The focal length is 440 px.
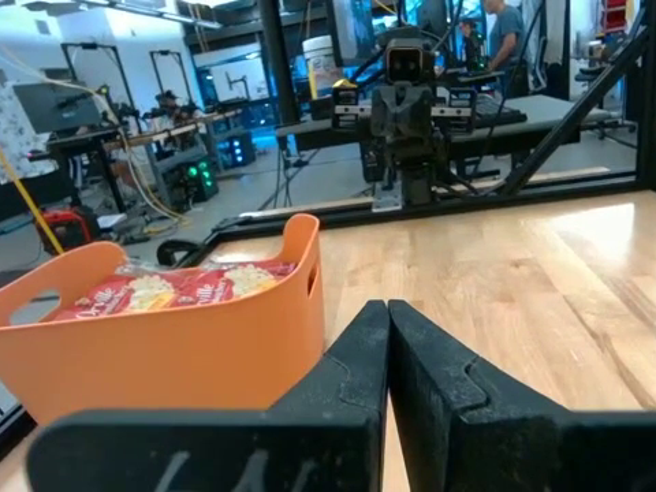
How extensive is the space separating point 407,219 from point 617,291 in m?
0.370

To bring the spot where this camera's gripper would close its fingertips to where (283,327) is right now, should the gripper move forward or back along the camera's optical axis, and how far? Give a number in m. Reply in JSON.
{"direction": "forward", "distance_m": 0.206}

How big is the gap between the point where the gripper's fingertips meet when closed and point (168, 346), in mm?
238

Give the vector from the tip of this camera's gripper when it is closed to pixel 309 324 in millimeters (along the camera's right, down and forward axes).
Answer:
(-30, 44, 253)

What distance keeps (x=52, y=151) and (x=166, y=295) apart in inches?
166.63

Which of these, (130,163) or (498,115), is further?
(130,163)

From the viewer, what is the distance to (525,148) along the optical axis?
103.9 centimetres

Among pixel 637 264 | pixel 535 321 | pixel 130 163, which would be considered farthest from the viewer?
pixel 130 163

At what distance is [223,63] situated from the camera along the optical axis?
5.229 metres

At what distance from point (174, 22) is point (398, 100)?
18.385ft

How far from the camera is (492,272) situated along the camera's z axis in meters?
0.516

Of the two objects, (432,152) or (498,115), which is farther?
(498,115)

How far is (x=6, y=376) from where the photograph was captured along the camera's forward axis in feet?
1.095

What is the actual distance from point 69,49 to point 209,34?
1512 mm

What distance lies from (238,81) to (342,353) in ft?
18.534

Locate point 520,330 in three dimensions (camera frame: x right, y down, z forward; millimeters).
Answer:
(179, 78, 402)

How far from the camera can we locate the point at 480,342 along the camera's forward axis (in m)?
0.396

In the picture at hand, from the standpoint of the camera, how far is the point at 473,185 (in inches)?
31.97

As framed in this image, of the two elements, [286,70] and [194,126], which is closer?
[286,70]

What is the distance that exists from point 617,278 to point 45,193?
4.817 meters

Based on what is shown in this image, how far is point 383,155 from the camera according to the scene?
0.738 meters

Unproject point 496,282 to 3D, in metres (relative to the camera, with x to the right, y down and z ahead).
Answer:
(0.192, 0.041, 0.493)

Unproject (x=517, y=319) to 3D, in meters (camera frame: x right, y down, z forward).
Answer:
(0.183, 0.070, 0.417)

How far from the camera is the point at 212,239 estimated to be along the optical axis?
0.792 meters

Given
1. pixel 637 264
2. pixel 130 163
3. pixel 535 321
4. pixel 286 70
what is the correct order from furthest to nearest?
1. pixel 130 163
2. pixel 286 70
3. pixel 637 264
4. pixel 535 321

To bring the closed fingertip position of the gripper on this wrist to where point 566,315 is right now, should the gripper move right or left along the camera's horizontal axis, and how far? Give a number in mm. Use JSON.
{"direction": "right", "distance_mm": 212}

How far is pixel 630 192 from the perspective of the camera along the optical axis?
26.86 inches
